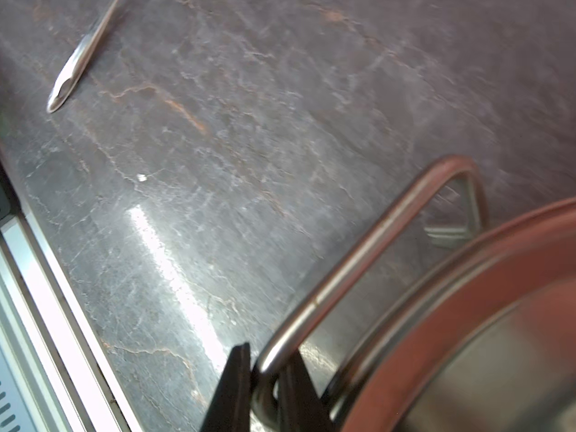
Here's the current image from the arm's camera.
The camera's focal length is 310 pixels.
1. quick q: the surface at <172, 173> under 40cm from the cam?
yes
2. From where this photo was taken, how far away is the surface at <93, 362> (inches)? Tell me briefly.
Measured from the camera, the surface at <93, 362> is 11.5in away.
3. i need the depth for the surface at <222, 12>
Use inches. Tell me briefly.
The surface at <222, 12> lies at roughly 11.8in from the camera.
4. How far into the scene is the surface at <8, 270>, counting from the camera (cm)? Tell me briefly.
The z-distance from the camera to the surface at <8, 270> is 29.5cm.
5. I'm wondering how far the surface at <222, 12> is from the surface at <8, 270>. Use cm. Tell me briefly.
The Euclidean distance from the surface at <8, 270> to the surface at <222, 12> measures 33.1cm.
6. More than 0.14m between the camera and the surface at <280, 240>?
yes
